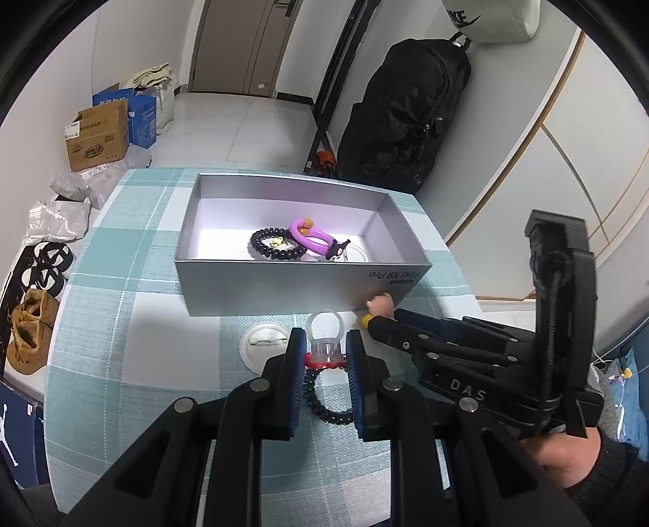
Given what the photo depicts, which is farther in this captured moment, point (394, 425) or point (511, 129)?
point (511, 129)

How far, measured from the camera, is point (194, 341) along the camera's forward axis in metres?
0.15

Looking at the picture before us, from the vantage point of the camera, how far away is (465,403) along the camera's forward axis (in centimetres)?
6.5

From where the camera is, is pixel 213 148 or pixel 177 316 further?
pixel 213 148

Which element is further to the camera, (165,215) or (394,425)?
(165,215)

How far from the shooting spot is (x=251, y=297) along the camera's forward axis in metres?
0.16

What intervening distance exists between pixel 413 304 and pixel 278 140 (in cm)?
140.2

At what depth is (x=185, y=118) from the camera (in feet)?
4.03

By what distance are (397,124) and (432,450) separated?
0.52 metres

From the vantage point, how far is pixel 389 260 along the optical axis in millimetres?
232

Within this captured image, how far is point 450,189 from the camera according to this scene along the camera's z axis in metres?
0.46

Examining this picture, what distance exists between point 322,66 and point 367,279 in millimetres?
2433

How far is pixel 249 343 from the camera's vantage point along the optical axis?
166 mm

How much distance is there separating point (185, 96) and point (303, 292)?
2401 millimetres

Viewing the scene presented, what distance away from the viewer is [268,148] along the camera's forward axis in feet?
3.96

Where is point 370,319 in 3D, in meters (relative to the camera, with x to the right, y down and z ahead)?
(0.036, 0.033, 0.189)

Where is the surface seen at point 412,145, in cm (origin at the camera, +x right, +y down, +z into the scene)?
(18.0, -26.7, 43.6)
